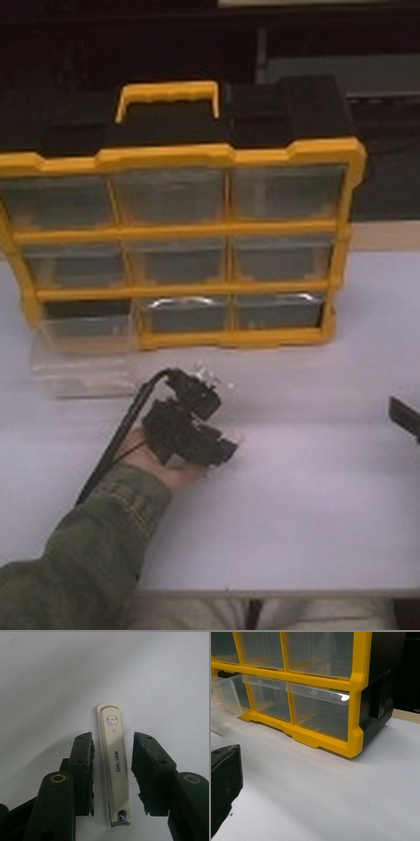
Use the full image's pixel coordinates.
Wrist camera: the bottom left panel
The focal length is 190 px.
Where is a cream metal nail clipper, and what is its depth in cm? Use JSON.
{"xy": [112, 766], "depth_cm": 10.7}
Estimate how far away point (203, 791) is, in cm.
6.2
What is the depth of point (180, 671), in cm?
13.9
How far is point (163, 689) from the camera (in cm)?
13.4
